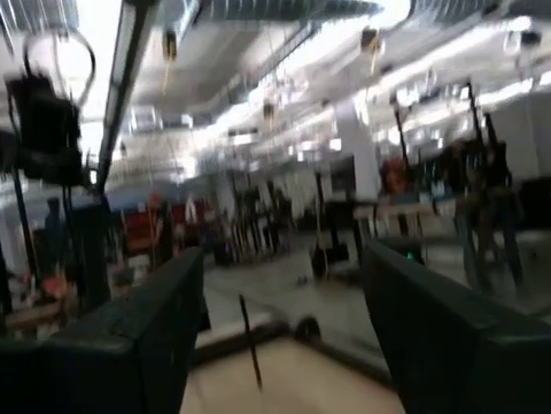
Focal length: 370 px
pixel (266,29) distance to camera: 4.38 metres
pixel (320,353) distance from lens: 0.72 metres
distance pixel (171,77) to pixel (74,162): 4.87 metres
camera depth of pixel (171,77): 4.89 metres
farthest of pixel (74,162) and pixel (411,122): pixel (411,122)
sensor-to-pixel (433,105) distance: 5.09 metres
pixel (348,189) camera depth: 5.37 metres
